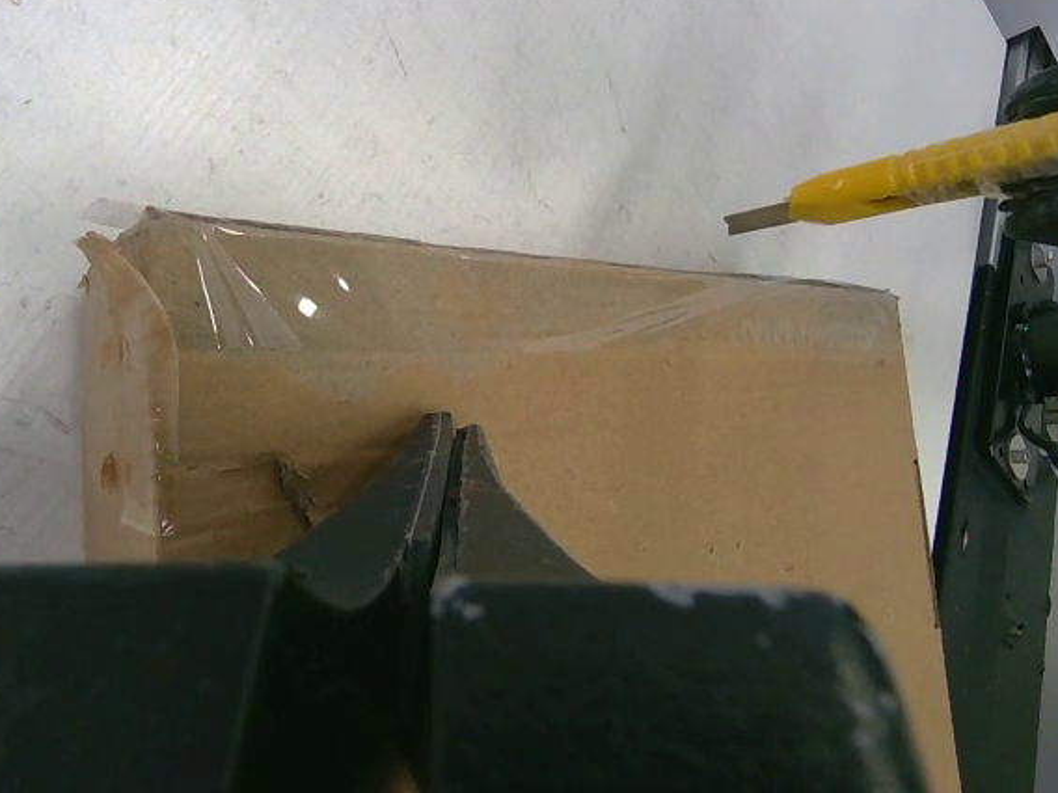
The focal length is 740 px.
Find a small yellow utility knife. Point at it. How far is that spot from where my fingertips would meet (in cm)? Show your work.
Where the fingertips would meet: pixel (450, 439), depth ≈ 14.9 cm
Small yellow utility knife: pixel (1030, 149), depth ≈ 14.5 cm
Forward = object depth - fingertip depth = 14.5 - 14.9 = -0.4 cm
Right of the fingertips ≈ 11.6 cm
Down from the fingertips ≈ -5.8 cm
Straight-line distance = √(forward² + right² + down²) = √((-0.4)² + 11.6² + (-5.8)²) = 13.0 cm
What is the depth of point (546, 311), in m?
0.18
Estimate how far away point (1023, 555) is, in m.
0.46
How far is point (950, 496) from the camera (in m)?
0.42
